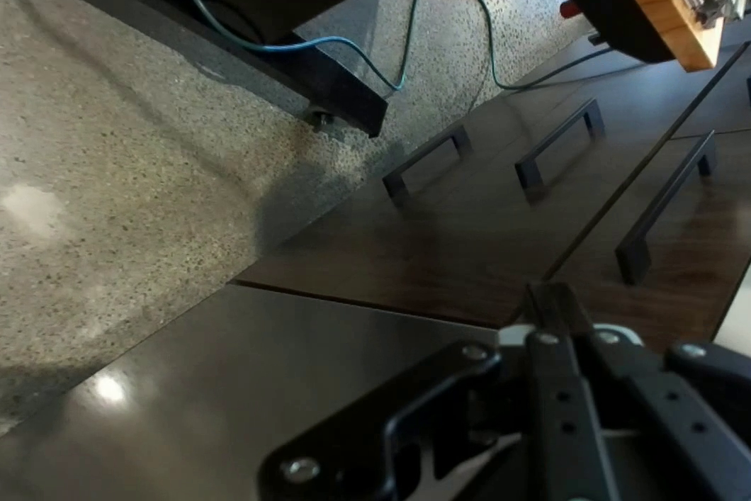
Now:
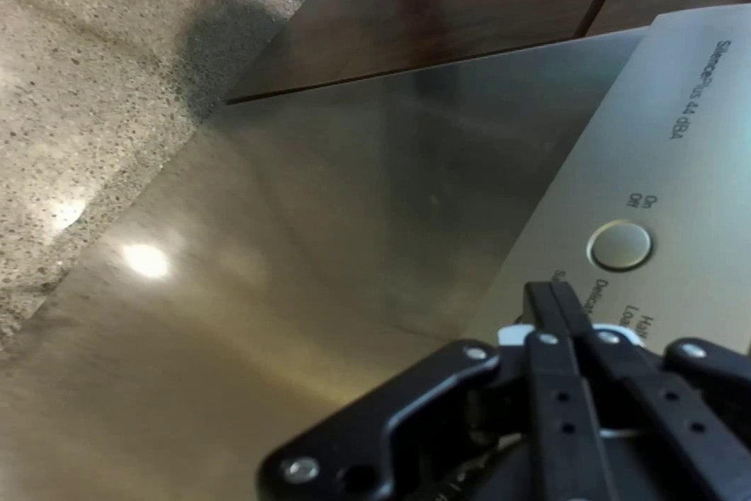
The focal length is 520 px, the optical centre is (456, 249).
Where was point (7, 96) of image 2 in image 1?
[58, 247]
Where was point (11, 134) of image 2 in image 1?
[47, 277]
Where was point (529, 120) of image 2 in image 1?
hidden
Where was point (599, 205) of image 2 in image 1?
hidden
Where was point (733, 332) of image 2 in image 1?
out of view
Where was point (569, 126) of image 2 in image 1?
hidden
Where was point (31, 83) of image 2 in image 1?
[82, 240]
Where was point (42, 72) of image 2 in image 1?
[94, 232]
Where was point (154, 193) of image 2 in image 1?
[147, 344]
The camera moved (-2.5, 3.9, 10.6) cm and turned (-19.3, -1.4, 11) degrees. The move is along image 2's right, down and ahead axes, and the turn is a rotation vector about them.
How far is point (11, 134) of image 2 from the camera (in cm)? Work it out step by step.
In image 1: (47, 277)
Lens distortion: small
With the camera's turn undone = (47, 277) rotated by (19.3, 1.4, -11) degrees = (58, 178)
Disparity in x = 58 - 11 = 47 px
Pixels from centre = 58 - 456 = -398 px
Depth = (focal length · move right - pixels from centre · move ahead) / disparity = (520 · (-2.5) - (-398) · 10.6) / 47 = (-1300 - (-4218.8)) / 47 = 2918.8 / 47 = 62.1 cm
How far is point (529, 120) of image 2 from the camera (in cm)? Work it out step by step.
In image 1: hidden, so can't triangulate
Depth ≈ 28.4 cm
